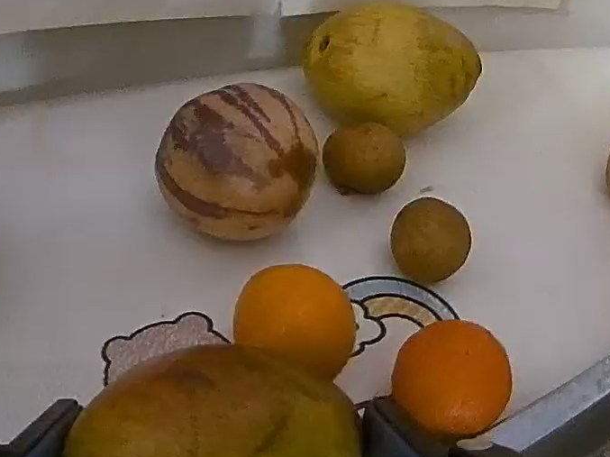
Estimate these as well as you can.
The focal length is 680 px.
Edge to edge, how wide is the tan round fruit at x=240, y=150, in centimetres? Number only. 4.7
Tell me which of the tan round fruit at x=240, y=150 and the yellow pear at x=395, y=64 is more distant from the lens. yellow pear
